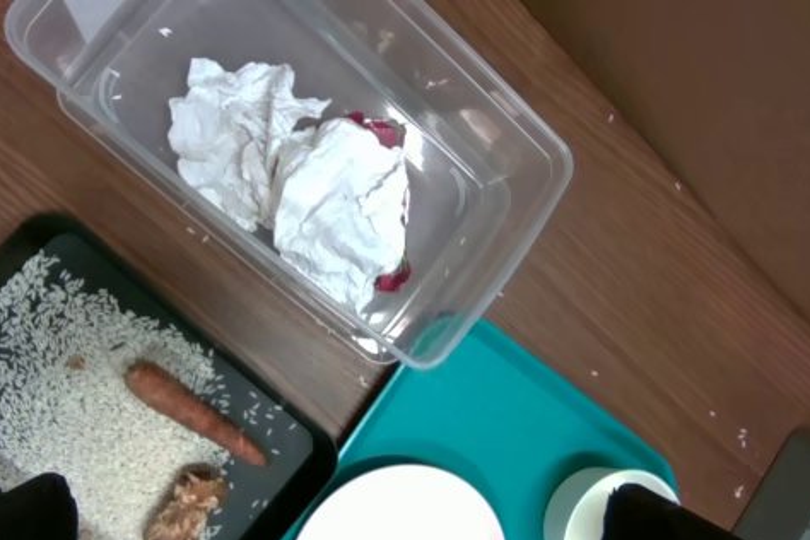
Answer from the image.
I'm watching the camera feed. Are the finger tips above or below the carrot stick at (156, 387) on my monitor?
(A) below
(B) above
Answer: A
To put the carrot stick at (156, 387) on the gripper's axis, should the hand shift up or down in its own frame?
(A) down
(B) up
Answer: A
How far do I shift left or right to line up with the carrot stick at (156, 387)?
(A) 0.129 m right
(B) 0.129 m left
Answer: B
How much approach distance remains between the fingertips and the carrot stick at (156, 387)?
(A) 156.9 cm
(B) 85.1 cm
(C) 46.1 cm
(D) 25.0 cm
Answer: D
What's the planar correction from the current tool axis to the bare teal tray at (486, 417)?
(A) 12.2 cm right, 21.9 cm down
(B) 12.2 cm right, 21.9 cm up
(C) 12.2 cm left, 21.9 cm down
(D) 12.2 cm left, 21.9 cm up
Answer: A
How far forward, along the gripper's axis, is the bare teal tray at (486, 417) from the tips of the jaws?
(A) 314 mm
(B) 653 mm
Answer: A
